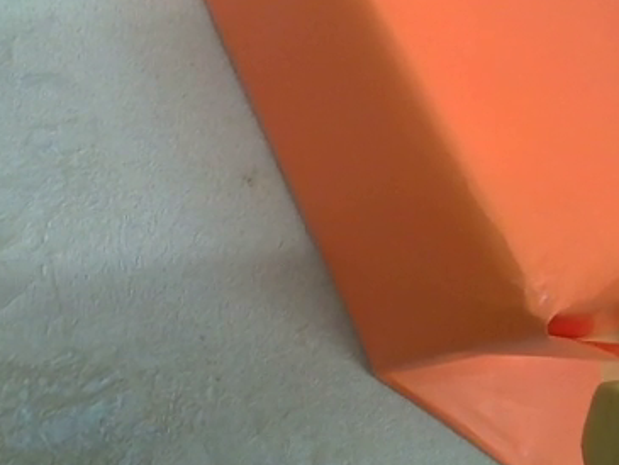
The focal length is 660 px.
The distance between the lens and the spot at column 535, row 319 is 12.4cm.
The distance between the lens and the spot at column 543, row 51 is 14.9cm.
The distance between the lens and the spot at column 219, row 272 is 17.8cm.
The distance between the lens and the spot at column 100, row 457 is 15.0cm.
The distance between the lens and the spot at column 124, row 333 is 16.3cm.
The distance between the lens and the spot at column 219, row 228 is 18.3cm.
